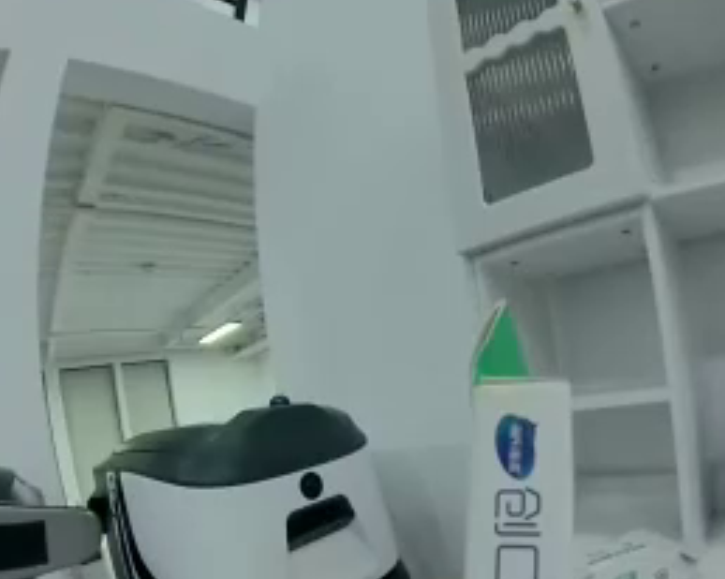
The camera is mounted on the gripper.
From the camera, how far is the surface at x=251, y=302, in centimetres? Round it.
553 cm
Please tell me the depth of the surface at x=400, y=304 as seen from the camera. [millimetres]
1187 mm
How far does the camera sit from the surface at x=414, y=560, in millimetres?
1100 mm
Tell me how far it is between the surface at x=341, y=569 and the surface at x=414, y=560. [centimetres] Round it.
43 cm
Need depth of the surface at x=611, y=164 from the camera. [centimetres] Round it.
50 cm
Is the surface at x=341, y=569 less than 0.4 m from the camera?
No
